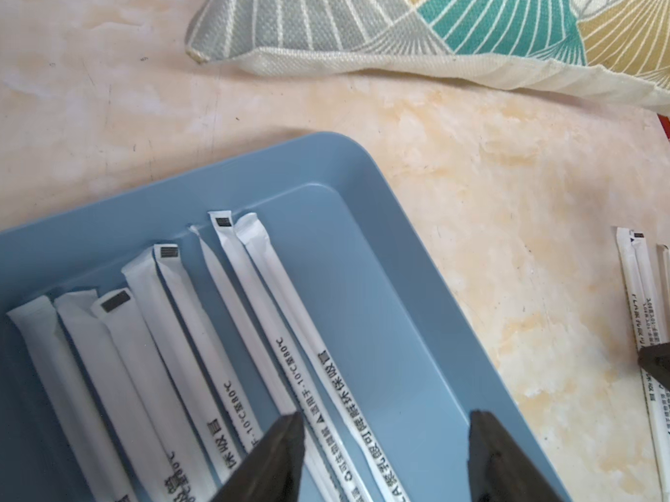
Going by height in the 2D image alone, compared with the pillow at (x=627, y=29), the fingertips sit lower.
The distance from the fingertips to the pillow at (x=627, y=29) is 27.2 cm.
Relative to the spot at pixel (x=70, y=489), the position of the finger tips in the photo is higher.
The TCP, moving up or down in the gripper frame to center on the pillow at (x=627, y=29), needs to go 10.9 cm up.
